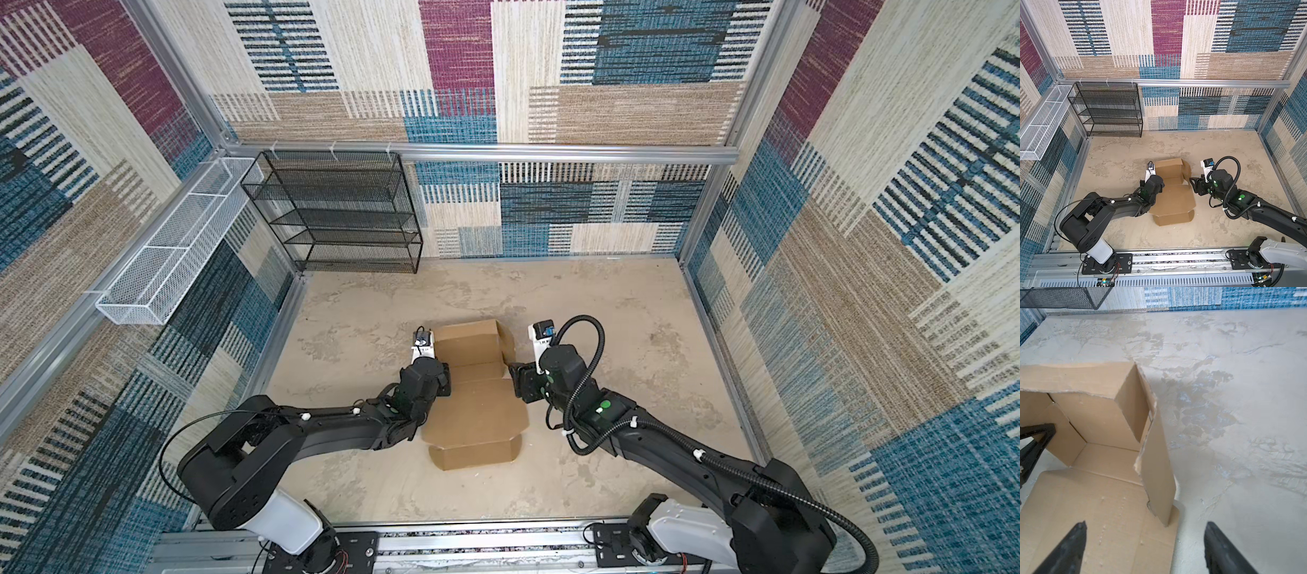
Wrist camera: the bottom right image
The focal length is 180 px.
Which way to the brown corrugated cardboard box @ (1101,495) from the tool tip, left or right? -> Left.
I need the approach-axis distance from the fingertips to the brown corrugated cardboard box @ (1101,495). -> 5.7 inches.
